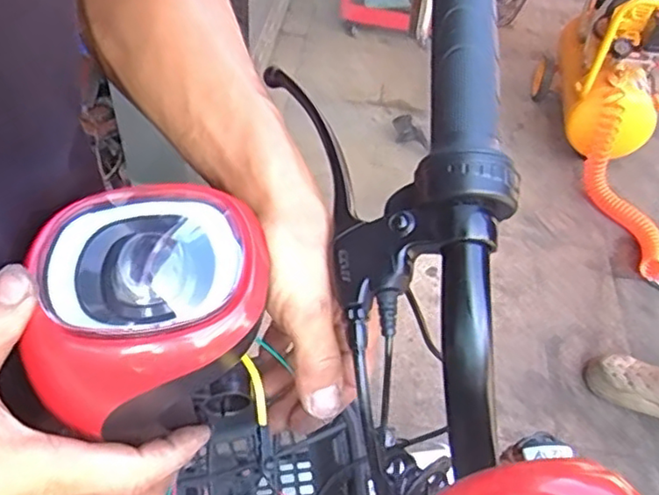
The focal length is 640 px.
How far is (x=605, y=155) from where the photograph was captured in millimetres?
1756

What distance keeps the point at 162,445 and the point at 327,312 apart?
101 millimetres

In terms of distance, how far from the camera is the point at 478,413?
299mm

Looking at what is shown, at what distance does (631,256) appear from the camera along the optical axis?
1.642 metres

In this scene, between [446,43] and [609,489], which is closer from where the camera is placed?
[609,489]

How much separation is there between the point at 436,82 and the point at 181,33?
0.466 feet

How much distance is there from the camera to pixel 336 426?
537 mm

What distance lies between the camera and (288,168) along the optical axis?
32.7cm

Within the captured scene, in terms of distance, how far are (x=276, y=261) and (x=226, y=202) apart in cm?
4.0

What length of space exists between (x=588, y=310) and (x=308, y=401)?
4.604 ft

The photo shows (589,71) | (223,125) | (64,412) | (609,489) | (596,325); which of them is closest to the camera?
(609,489)

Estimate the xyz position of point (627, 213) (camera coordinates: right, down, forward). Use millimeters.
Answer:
(800, -90, 1714)

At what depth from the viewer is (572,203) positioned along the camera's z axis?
1.818 meters

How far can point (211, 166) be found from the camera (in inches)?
13.49

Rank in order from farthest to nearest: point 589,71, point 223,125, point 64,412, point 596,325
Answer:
1. point 589,71
2. point 596,325
3. point 223,125
4. point 64,412

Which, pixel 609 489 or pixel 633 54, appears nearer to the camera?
pixel 609 489

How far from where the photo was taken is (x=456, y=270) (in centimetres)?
29.2

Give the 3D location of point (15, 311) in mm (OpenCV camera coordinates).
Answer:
(-128, 26, 261)

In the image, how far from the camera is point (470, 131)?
0.990 ft

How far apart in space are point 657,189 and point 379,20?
0.987m

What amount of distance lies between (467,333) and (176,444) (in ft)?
0.487

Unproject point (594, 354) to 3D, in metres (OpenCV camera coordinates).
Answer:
(0.593, 0.238, 1.430)

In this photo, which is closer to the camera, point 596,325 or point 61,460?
point 61,460
